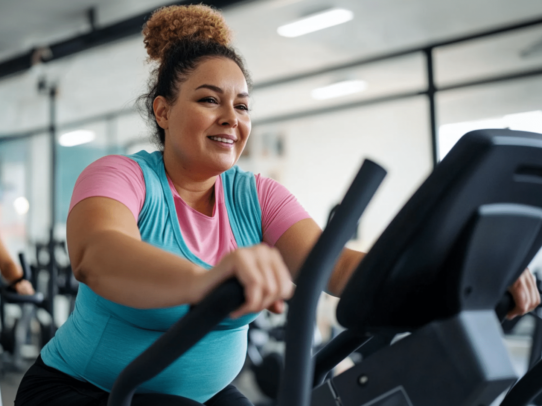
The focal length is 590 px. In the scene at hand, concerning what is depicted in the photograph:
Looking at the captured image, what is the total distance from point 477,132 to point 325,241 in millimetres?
194

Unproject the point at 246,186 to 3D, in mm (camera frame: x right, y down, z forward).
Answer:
(-51, -34, 1224)

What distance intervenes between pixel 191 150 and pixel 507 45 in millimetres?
4191

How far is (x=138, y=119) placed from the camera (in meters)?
5.30

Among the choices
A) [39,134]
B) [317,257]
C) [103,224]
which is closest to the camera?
[317,257]

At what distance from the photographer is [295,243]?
1.16m

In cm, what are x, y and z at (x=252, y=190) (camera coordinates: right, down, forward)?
(-4, -3, 122)

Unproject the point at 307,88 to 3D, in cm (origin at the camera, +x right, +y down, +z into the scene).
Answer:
(36, -114, 594)

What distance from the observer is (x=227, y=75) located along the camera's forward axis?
117 cm

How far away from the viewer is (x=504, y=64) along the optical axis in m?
4.71

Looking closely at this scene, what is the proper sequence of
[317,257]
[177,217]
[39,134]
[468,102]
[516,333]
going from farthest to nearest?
1. [39,134]
2. [516,333]
3. [468,102]
4. [177,217]
5. [317,257]

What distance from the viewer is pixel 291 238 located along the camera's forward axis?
3.83 feet

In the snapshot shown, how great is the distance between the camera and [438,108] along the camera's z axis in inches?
185

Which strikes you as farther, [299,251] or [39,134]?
[39,134]

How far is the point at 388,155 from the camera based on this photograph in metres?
5.63

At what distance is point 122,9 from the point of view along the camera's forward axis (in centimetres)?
533

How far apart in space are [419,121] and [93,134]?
3914 mm

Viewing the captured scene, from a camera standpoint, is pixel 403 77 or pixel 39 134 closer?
pixel 403 77

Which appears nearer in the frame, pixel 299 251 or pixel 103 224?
pixel 103 224

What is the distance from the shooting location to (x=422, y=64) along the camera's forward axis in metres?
4.94

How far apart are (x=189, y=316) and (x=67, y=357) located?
0.56 m

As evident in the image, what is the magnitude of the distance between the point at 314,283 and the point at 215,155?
569 millimetres

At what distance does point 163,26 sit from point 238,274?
91 cm
